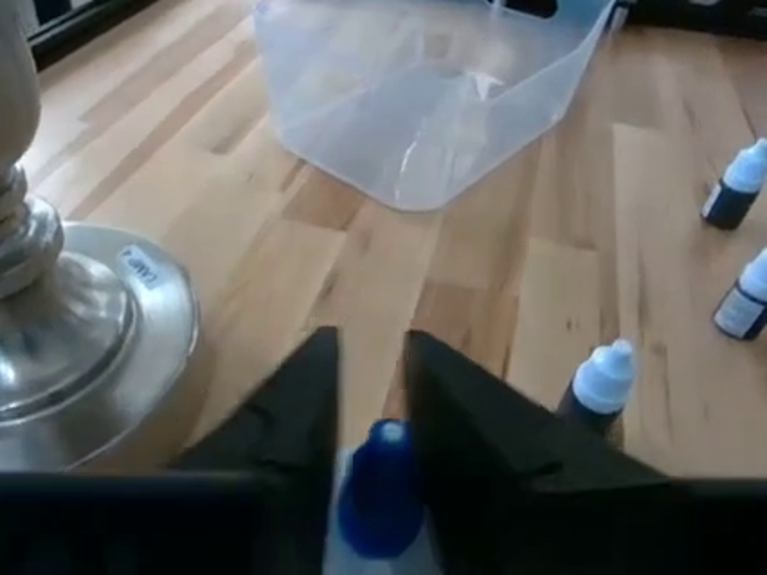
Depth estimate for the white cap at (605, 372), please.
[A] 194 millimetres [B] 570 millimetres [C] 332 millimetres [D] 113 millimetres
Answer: [A]
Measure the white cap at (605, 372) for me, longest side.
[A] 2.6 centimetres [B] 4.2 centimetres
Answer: [A]
